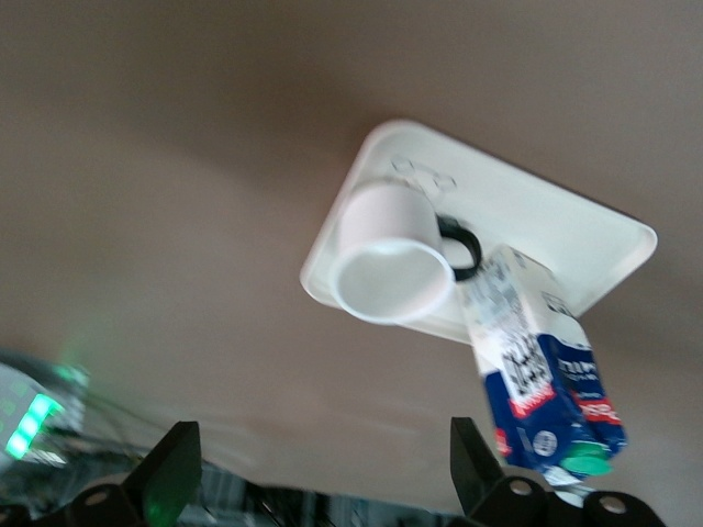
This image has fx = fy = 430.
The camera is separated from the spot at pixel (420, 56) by 0.299 m.
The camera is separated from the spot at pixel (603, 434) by 0.299 m.
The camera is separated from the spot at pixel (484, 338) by 0.402 m.
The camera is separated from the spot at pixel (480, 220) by 0.397 m.
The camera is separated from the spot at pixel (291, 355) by 0.540 m.
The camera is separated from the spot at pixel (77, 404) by 0.621 m.
